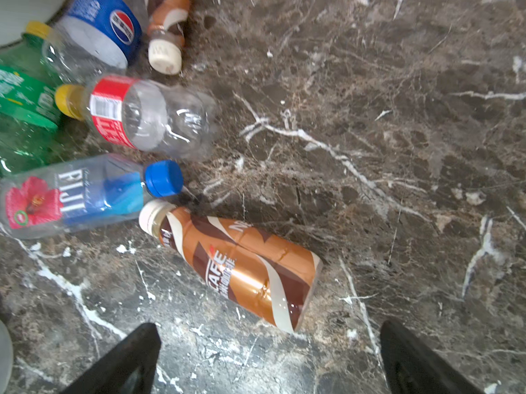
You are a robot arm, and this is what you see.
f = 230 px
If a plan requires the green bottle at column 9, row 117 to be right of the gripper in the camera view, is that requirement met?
no
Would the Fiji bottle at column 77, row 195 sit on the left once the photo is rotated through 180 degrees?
no
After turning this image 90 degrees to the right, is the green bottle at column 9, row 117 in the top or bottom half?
top
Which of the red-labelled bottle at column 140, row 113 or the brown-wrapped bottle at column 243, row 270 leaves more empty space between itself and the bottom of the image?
the red-labelled bottle
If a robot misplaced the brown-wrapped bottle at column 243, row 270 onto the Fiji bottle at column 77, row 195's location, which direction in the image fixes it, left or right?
right
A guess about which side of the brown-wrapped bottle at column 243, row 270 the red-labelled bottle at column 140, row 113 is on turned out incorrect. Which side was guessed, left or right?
right
